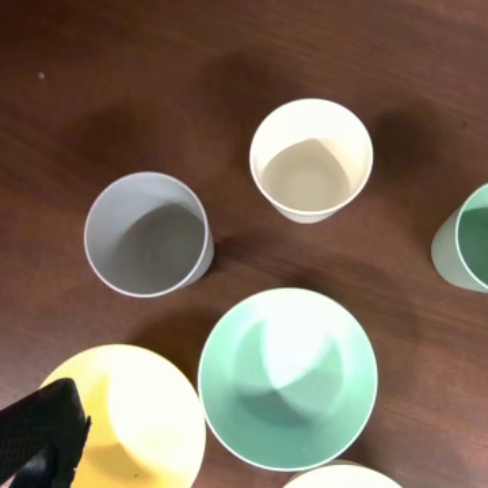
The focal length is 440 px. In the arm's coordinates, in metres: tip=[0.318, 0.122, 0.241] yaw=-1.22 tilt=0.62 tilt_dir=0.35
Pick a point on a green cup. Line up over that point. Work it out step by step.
Green cup: pixel (289, 372)
Spot straight below the gripper: (295, 342)
Offset right in the image: about -0.004 m
Offset up in the image: about -0.023 m
Image right, in the arm's axes = (cos(yaw), sin(yaw)) = (cos(-1.22), sin(-1.22)) = (0.344, -0.939)
Image up, in the arm's axes = (-sin(yaw), cos(yaw)) = (0.939, 0.344)
Move = offset right * image right + offset up * image up = -0.004 * (0.344, -0.939) + (-0.023) * (0.939, 0.344) = (-0.023, -0.004) m
New position = tip + move = (0.318, 0.122) + (-0.023, -0.004) = (0.295, 0.118) m
Distance to move = sqrt((-0.023)^2 + (-0.004)^2) = 0.023 m
Already lined up (within 0.02 m)? 0.023 >= 0.02, so no
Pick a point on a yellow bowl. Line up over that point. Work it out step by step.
Yellow bowl: pixel (138, 395)
Spot straight below the gripper: (295, 342)
Offset right in the image: about -0.120 m
Offset up in the image: about -0.041 m
Image right, in the arm's axes = (cos(yaw), sin(yaw)) = (cos(-1.22), sin(-1.22)) = (0.344, -0.939)
Image up, in the arm's axes = (-sin(yaw), cos(yaw)) = (0.939, 0.344)
Move = offset right * image right + offset up * image up = -0.120 * (0.344, -0.939) + (-0.041) * (0.939, 0.344) = (-0.080, 0.099) m
New position = tip + move = (0.318, 0.122) + (-0.080, 0.099) = (0.238, 0.221) m
Distance to move = sqrt((-0.080)^2 + 0.099^2) = 0.127 m
Already lined up (within 0.02 m)? 0.127 >= 0.02, so no
